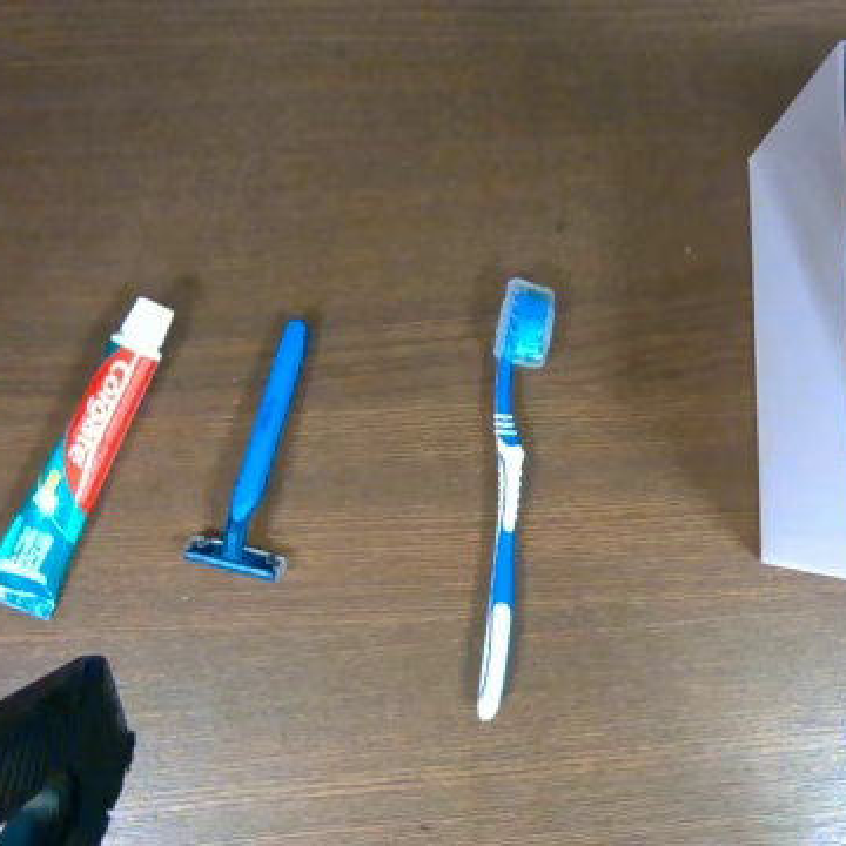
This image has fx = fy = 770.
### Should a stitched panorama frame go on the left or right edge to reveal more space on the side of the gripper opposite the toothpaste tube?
right

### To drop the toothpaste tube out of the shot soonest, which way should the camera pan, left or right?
right

